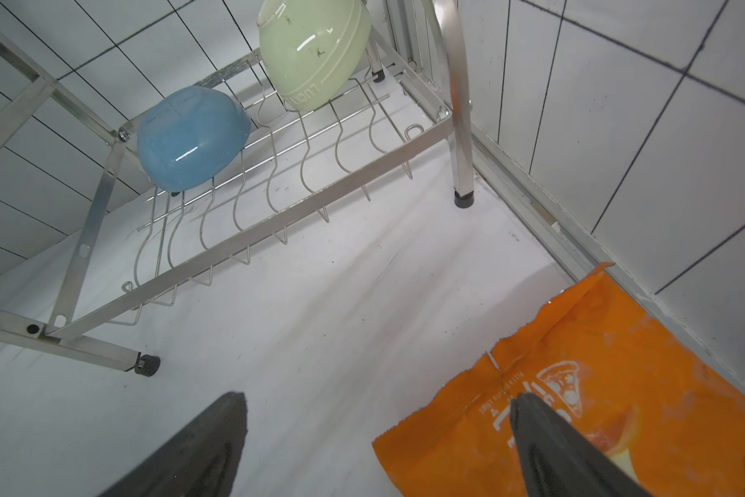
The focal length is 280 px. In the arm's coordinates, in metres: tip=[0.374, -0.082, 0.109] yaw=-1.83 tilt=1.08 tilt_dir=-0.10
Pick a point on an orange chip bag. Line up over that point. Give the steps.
Orange chip bag: pixel (617, 365)
Where the gripper would land: (414, 422)
Offset right in the image ≈ 0.102 m
Offset up in the image ≈ 0.022 m
Image right, in the arm's axes = (cos(yaw), sin(yaw)) = (cos(-1.83), sin(-1.83)) = (-0.256, -0.967)
Image up, in the arm's axes = (-sin(yaw), cos(yaw)) = (0.967, -0.256)
Move = offset right × image right + offset up × image up = 0.102 × (-0.256, -0.967) + 0.022 × (0.967, -0.256) = (-0.005, -0.104) m
Goal = tip + move = (0.374, -0.082) + (-0.005, -0.104) = (0.369, -0.186) m
Length of the move = √((-0.005)² + (-0.104)²) = 0.104 m
Lined up to begin with (within 0.02 m)? 0.104 ≥ 0.02, so no
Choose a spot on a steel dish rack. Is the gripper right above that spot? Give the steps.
Steel dish rack: pixel (295, 206)
Where the gripper would land: (414, 422)
Offset right in the image ≈ -0.061 m
Offset up in the image ≈ 0.108 m
Image right, in the arm's axes = (cos(yaw), sin(yaw)) = (cos(-1.83), sin(-1.83)) = (-0.256, -0.967)
Image up, in the arm's axes = (-sin(yaw), cos(yaw)) = (0.967, -0.256)
Move = offset right × image right + offset up × image up = -0.061 × (-0.256, -0.967) + 0.108 × (0.967, -0.256) = (0.120, 0.031) m
Goal = tip + move = (0.374, -0.082) + (0.120, 0.031) = (0.494, -0.051) m
Length of the move = √(0.120² + 0.031²) = 0.124 m
Lined up (within 0.02 m)? 0.124 ≥ 0.02, so no
